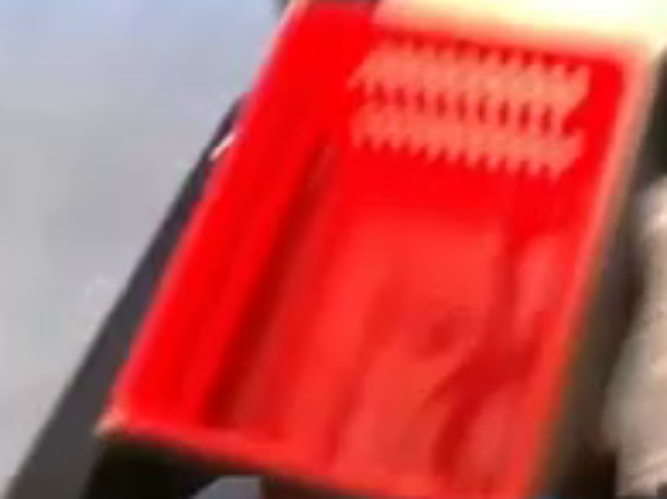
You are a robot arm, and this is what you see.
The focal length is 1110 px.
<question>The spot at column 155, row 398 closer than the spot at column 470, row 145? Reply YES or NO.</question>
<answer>YES</answer>
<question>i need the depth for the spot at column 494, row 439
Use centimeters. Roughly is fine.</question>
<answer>Around 33 cm</answer>
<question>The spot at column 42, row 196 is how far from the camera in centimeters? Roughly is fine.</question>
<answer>Around 151 cm</answer>
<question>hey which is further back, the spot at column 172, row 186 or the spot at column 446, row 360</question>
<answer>The spot at column 172, row 186</answer>
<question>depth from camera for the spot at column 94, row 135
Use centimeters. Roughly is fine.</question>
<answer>Around 155 cm</answer>
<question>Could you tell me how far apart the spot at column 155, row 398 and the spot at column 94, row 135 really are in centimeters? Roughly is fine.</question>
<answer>Around 129 cm</answer>
